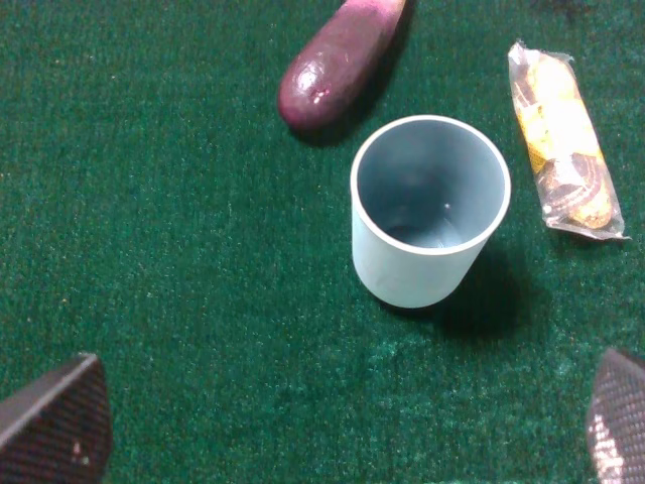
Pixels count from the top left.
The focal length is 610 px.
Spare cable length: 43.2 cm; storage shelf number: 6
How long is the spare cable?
43.2 cm
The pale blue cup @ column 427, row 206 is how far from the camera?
~14.4 inches
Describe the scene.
A pale blue, empty-looking cup stands upright on a dark green textured surface. A shiny purple eggplant lies behind it, partly out of view at the top, and a snack in a clear and yellow wrapper lies to the right. Dark gripper fingers show at the lower left and right edges.
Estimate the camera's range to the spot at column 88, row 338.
~14.3 inches
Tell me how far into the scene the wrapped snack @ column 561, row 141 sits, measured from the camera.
~14.5 inches
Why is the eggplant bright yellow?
It isn't; the eggplant is purple.
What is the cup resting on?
A dark green cloth-like surface.
